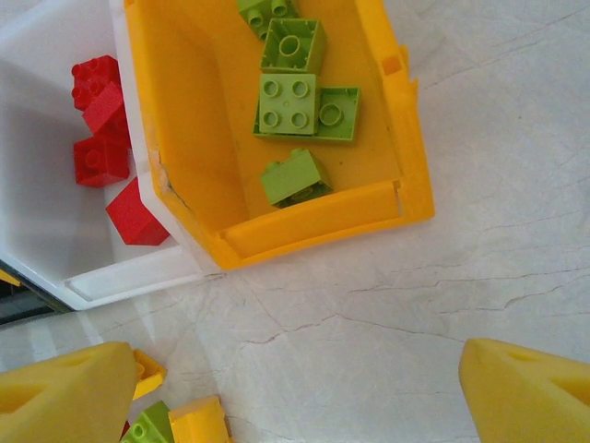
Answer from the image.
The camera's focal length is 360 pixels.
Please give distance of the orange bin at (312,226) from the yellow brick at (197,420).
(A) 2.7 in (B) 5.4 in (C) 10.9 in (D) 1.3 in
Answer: B
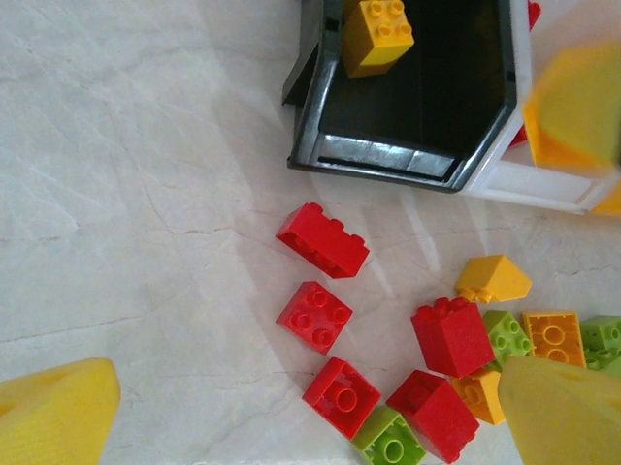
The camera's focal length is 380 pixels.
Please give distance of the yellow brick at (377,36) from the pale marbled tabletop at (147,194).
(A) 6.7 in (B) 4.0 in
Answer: A
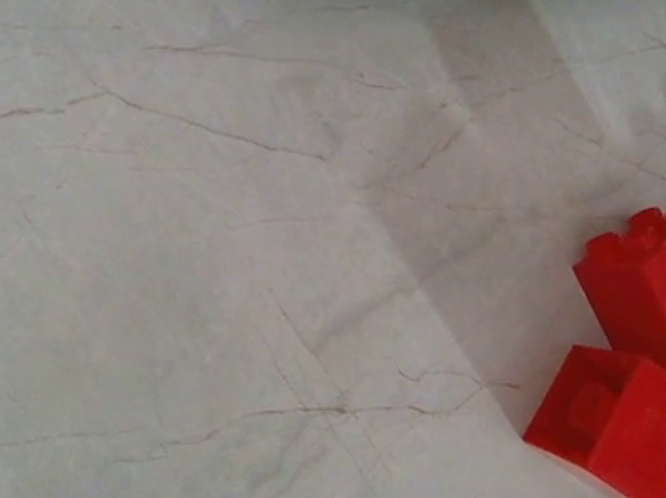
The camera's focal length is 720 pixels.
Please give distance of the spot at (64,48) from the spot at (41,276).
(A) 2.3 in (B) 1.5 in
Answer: A
